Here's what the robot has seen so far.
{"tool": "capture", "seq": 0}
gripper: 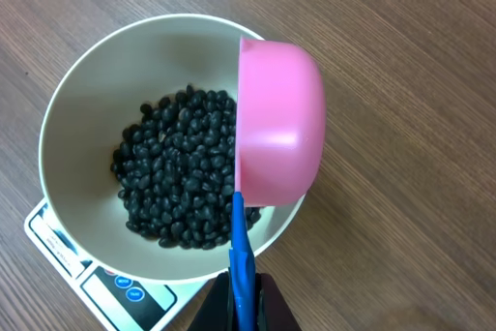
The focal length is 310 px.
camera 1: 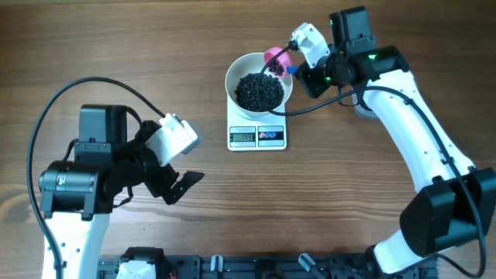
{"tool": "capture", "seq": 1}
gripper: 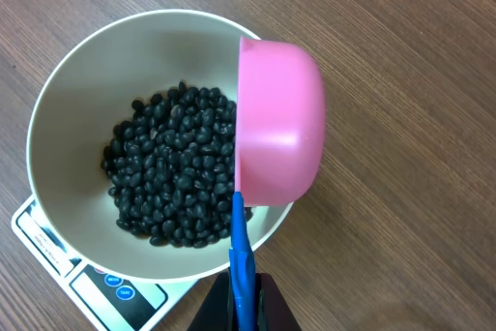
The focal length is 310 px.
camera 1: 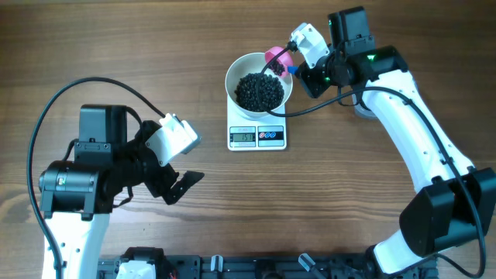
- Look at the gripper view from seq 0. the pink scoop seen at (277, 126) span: 7.1 centimetres
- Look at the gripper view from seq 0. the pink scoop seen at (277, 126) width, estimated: 3.6 centimetres
